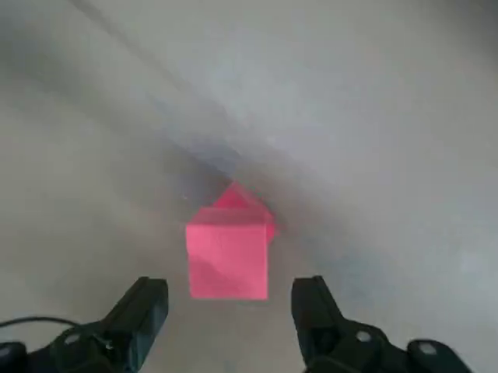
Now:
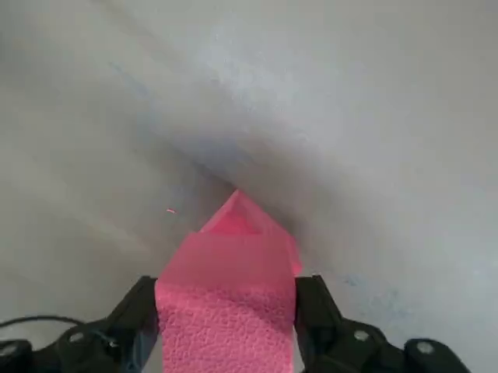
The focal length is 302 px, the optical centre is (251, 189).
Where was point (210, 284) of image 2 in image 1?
[218, 225]
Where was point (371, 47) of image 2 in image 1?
[324, 83]
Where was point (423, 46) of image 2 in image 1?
[360, 82]
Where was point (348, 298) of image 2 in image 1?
[317, 262]
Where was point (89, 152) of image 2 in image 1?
[128, 157]
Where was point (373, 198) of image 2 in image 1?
[331, 188]
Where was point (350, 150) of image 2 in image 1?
[313, 154]
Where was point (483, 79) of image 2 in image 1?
[402, 104]
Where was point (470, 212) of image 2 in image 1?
[401, 197]
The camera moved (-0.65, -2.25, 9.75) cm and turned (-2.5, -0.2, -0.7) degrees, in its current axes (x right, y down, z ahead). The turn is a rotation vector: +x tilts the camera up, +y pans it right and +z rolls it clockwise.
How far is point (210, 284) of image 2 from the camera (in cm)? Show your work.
Same point in image 1: (218, 225)
Lens distortion: small
Without the rotation = (218, 225) rotated by (2.5, 0.2, 0.7) degrees = (219, 211)
Parallax in y = 211 - 284 = -73 px
Pixels from centre = 211 - 189 = 22 px
Depth = (focal length * move down - pixels from centre * move ahead) / parallax = (302 * (-2.25) - 22 * 9.75) / (-73) = (-679.5 - 214.5) / (-73) = -894 / (-73) = 12.2 cm
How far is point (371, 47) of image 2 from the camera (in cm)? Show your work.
Same point in image 1: (324, 83)
Lens distortion: small
Without the rotation = (324, 83) rotated by (2.5, 0.2, 0.7) degrees = (328, 69)
Parallax in x = 328 - 371 = -43 px
Pixels from centre = 328 - 251 = 77 px
Depth = (focal length * move right - pixels from centre * move ahead) / parallax = (302 * (-0.65) - 77 * 9.75) / (-43) = (-196.3 - 750.75) / (-43) = -947.05 / (-43) = 22.0 cm
